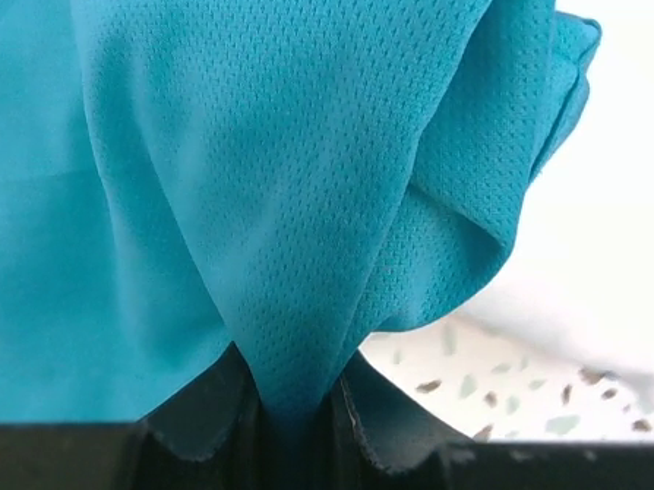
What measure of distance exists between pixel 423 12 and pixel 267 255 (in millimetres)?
42

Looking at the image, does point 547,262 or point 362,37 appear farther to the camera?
point 547,262

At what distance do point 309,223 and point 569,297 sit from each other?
17.2cm

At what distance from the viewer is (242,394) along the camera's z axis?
90 mm

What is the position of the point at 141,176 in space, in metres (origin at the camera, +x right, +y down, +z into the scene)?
(-0.040, -0.015, 0.121)

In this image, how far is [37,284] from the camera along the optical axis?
0.628ft

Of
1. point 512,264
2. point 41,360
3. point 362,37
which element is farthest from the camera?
point 512,264

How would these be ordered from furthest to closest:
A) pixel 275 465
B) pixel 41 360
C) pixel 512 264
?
pixel 512 264 → pixel 41 360 → pixel 275 465

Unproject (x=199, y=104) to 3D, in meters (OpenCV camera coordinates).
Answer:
(-0.020, -0.022, 0.092)

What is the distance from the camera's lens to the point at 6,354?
0.644 feet

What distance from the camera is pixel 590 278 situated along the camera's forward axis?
22.8 centimetres

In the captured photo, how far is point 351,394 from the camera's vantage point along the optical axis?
0.090 metres

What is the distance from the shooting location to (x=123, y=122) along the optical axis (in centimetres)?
11.3

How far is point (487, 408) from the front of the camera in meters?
0.346

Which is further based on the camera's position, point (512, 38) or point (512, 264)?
point (512, 264)

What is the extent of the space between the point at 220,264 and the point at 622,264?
189mm

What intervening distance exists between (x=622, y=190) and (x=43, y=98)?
0.688 feet

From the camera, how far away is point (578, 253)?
22.2cm

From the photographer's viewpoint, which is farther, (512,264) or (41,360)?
(512,264)

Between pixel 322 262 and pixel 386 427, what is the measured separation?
27 millimetres

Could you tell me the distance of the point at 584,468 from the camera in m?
0.032

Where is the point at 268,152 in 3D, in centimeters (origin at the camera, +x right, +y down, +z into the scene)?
(-0.9, -1.4, 8.9)

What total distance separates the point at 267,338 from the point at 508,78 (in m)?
0.057
